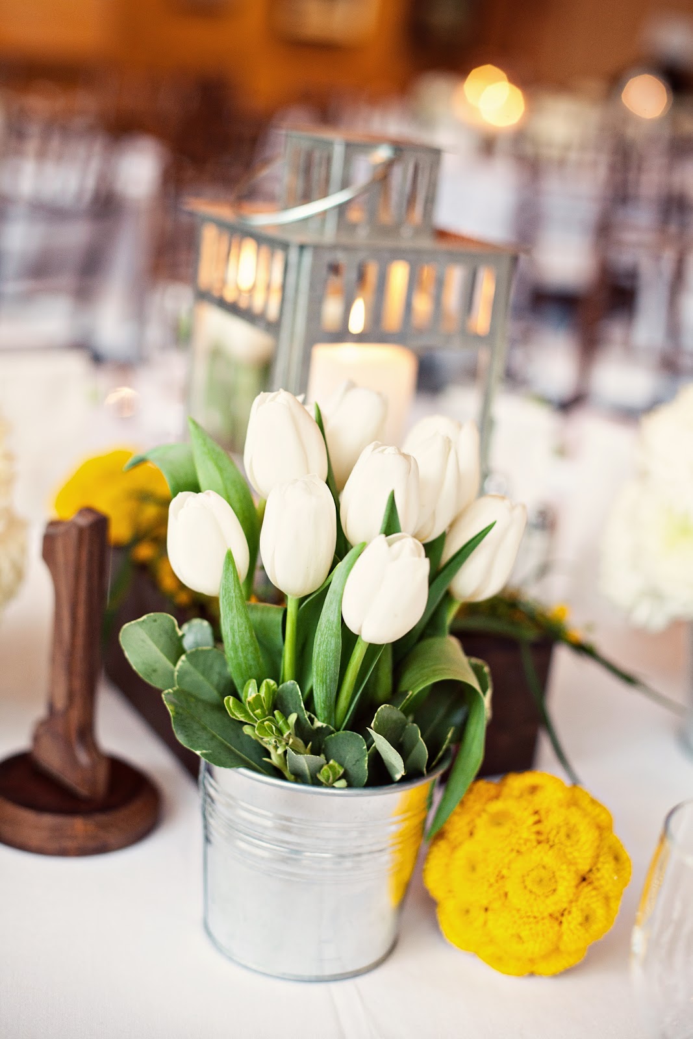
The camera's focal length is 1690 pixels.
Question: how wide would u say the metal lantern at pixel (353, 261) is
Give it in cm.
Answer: Looks like 17.4 cm.

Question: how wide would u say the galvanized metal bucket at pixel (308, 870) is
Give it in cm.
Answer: Looks like 10.6 cm.

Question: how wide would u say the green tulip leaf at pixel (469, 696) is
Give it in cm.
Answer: Looks like 4.0 cm.

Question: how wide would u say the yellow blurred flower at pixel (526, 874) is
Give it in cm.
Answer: Looks like 10.3 cm.

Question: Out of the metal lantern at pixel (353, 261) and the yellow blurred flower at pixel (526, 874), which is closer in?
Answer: the yellow blurred flower

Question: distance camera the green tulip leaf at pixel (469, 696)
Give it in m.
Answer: 0.884 m.

